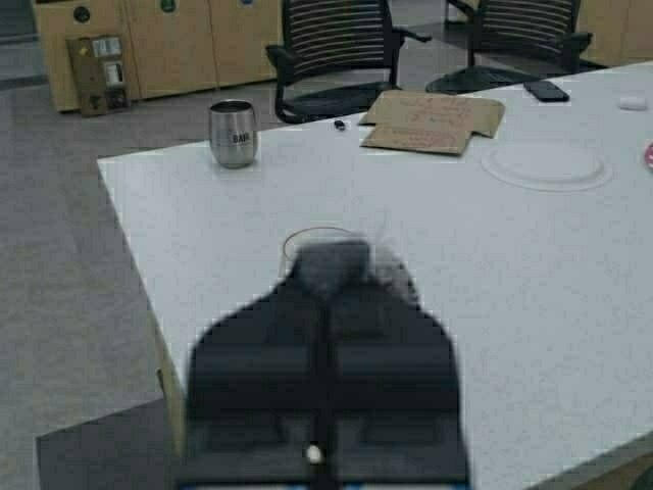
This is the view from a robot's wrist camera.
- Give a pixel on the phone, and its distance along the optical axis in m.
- [546, 91], 1.4 meters
